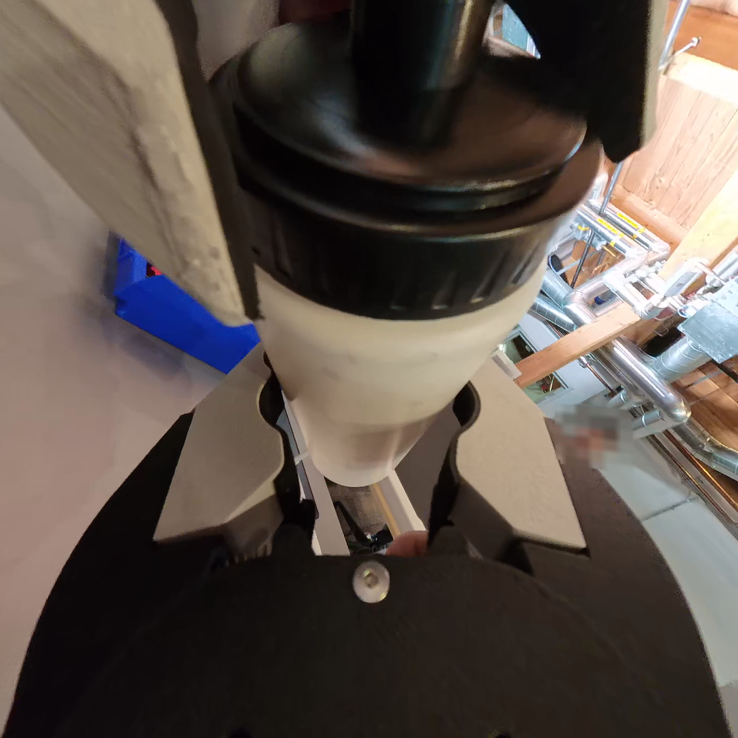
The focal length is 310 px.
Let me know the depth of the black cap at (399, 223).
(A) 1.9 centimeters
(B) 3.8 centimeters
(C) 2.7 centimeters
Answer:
(B)
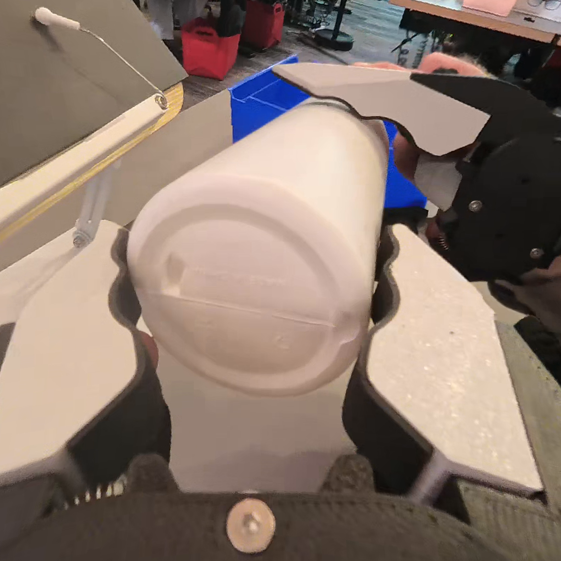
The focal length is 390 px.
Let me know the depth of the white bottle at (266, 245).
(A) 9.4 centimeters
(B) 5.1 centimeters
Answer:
(A)
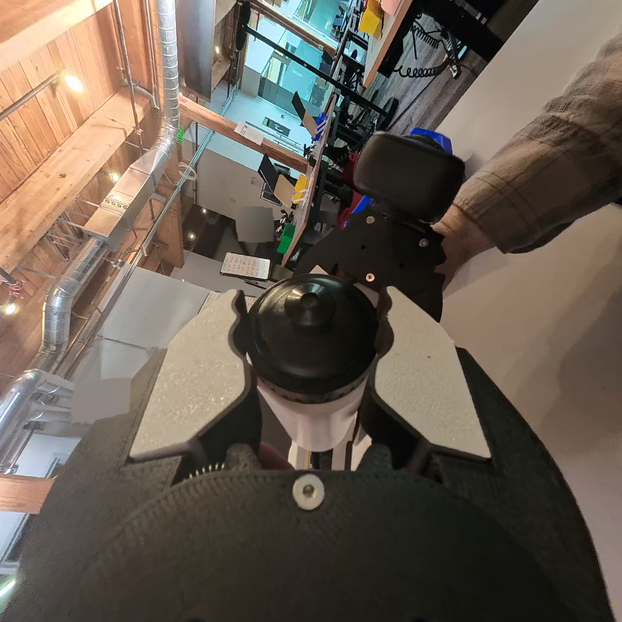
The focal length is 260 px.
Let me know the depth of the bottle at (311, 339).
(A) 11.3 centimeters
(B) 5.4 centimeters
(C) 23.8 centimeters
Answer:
(A)
